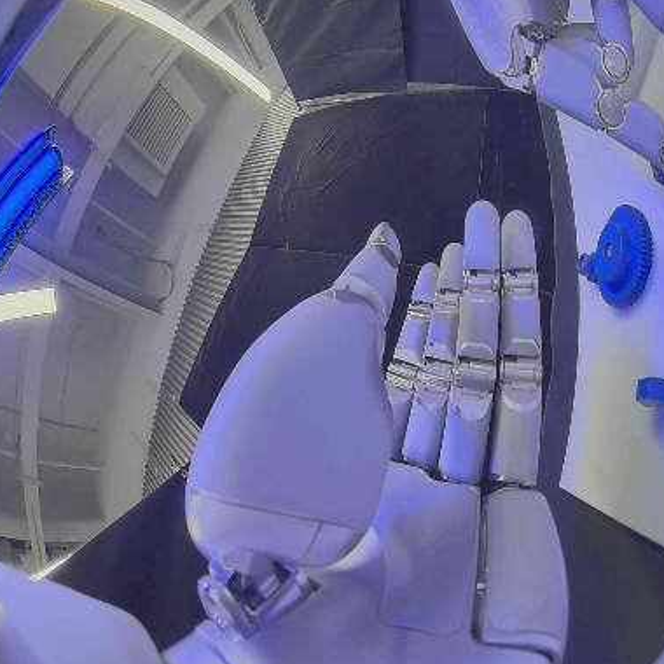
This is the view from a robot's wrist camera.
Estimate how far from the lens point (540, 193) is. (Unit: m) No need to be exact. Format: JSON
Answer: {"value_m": 0.54}
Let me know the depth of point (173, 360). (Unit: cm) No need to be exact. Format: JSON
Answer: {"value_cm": 132}
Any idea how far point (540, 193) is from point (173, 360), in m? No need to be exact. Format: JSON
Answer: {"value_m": 1.95}
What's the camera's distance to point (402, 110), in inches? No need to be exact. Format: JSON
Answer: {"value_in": 35}
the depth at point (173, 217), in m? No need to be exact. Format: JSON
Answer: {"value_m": 1.57}
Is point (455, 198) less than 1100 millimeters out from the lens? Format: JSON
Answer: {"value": true}
